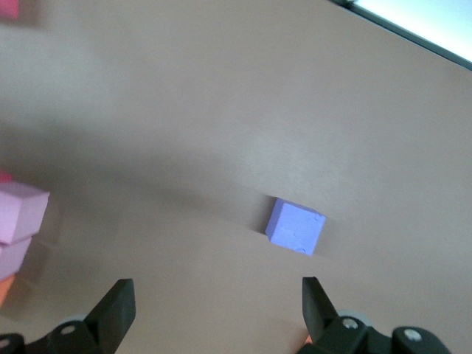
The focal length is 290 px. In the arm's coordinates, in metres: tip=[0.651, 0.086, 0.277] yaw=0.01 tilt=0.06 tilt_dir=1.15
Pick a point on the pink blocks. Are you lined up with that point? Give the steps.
Pink blocks: pixel (21, 221)
Going straight down, the gripper lands at: (224, 205)
Offset right in the picture ≈ -0.277 m
Offset up in the picture ≈ -0.010 m
Picture right, in the arm's axes = (cos(yaw), sin(yaw)) = (cos(0.01), sin(0.01)) = (1.000, 0.010)
Picture up, in the arm's axes = (-sin(yaw), cos(yaw)) = (-0.010, 1.000)
Move = offset right * picture right + offset up * picture up = -0.277 * (1.000, 0.010) + (-0.010) * (-0.010, 1.000) = (-0.277, -0.013) m
Target = tip + move = (0.651, 0.086) + (-0.277, -0.013) = (0.374, 0.073) m
Length of the move = sqrt((-0.277)^2 + (-0.013)^2) = 0.277 m
Lined up (within 0.02 m)? 0.277 >= 0.02, so no
